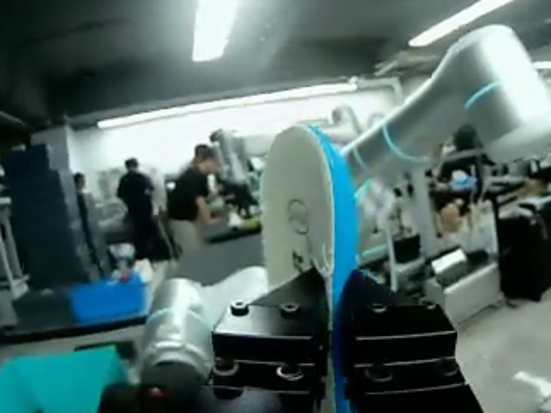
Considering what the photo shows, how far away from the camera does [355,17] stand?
14.139 ft

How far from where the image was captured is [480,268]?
6.214 ft

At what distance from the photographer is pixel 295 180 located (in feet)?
0.436

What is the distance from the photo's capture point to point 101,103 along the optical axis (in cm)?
534.5

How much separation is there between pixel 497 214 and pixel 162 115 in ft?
17.587

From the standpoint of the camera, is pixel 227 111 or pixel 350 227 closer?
pixel 350 227

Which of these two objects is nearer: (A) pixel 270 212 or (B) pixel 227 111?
(A) pixel 270 212

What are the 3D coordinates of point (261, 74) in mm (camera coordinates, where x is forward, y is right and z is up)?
(5511, -253, 2095)

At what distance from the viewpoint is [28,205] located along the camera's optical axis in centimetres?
158.3

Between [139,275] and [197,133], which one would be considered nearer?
[139,275]

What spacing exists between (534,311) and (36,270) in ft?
9.029

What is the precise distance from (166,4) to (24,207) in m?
2.840

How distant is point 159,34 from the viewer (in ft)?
13.363

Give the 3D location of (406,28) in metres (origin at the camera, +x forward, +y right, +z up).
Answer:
(4.770, 1.979, 2.709)

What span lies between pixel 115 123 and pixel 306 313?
6427 mm

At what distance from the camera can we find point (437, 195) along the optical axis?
2450 millimetres

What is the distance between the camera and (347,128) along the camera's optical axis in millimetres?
1419

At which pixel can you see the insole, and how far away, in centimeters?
(331, 238), 10.8 centimeters
